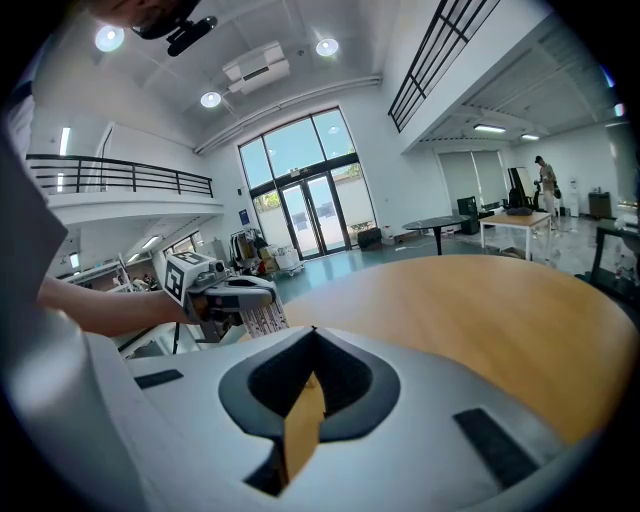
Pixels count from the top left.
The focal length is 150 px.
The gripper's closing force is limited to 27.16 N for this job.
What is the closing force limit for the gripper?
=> 27.16 N
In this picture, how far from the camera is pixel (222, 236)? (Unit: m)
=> Around 4.43 m
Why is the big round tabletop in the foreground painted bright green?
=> It isn't green; it's a light wood colour.
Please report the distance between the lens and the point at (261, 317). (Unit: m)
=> Around 0.23 m
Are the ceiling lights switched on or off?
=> The ceiling lights are switched on.
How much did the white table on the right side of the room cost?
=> The photo can't tell me what that table cost.
